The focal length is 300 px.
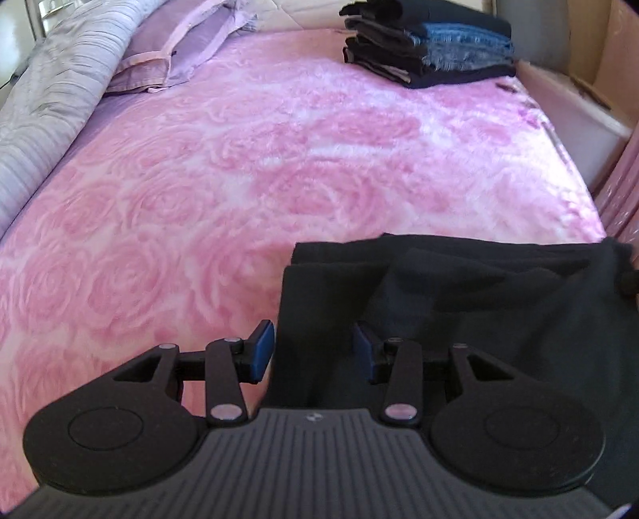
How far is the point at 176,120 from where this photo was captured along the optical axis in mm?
411

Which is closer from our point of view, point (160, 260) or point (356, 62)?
point (160, 260)

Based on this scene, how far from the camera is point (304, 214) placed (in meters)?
0.26

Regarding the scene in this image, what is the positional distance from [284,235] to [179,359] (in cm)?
17.0

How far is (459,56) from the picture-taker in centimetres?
40.8

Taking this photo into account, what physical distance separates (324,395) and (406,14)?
50.9cm

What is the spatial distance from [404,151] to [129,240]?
0.31m

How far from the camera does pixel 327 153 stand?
1.032 ft

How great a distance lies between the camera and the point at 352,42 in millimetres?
487

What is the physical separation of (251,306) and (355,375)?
0.302 feet

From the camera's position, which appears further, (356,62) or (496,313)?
(356,62)

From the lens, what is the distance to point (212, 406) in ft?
0.20

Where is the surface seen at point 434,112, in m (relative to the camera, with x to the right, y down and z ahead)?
(0.172, -0.206, 0.366)

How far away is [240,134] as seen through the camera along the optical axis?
35.6cm

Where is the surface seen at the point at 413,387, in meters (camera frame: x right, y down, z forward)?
(0.026, 0.034, 0.070)

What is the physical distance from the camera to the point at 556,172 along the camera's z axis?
285 mm

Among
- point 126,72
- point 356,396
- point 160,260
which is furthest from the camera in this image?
point 126,72

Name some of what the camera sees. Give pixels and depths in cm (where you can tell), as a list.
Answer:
- lilac pillow (176, 52): 49.4 cm
- rolled grey quilt (52, 100)
- black garment (459, 304): 17.0 cm
- pink rose blanket (224, 168): 31.5 cm
